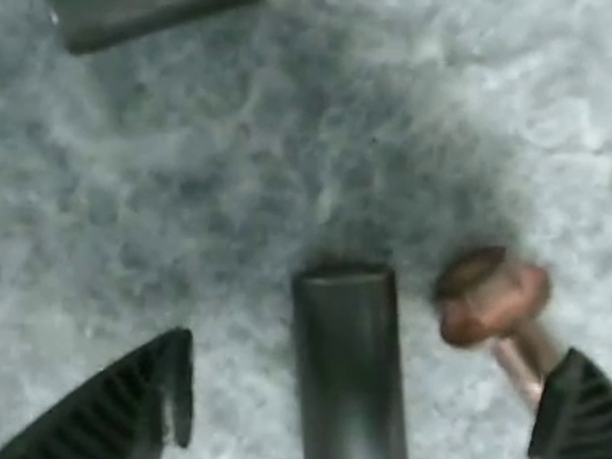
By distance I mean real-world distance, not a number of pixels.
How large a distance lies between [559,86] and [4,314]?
10.7 centimetres

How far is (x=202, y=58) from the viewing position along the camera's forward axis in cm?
12.6

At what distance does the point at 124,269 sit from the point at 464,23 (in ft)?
0.246

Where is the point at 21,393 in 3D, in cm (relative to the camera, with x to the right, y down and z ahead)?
(-5.0, 2.9, 12.4)

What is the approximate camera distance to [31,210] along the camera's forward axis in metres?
0.123

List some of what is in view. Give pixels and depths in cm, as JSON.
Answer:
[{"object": "black sleeve", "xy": [348, 372], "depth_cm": 11.8}]

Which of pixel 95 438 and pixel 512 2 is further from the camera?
pixel 512 2

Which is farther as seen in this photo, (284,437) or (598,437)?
(284,437)

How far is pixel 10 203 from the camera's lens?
0.401ft

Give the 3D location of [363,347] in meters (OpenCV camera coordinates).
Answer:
(0.009, 0.019, 0.118)

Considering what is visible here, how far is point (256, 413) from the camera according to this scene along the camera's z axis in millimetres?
131

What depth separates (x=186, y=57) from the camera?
125mm

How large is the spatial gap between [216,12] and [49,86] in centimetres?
3.2

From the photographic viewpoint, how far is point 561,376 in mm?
113

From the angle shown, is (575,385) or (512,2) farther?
(512,2)

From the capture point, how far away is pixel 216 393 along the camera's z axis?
5.10 inches

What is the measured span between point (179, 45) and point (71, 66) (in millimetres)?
19

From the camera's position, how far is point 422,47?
0.132 meters
